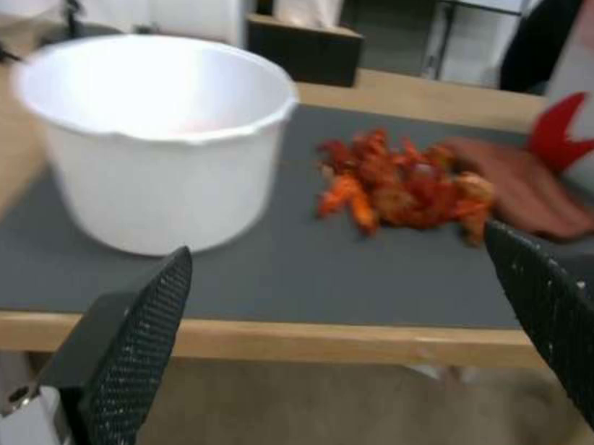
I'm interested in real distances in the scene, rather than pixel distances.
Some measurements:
What's the distance between the spot at (329, 330) and the spot at (189, 50)?
11.9 in
Compare the depth of the spot at (189, 50) and the spot at (329, 330); which is closer to the camera?
the spot at (329, 330)
the depth at the spot at (547, 219)?
16.8 in
Measure the spot at (359, 118) to the spot at (547, 219), straight line.
11.9 in
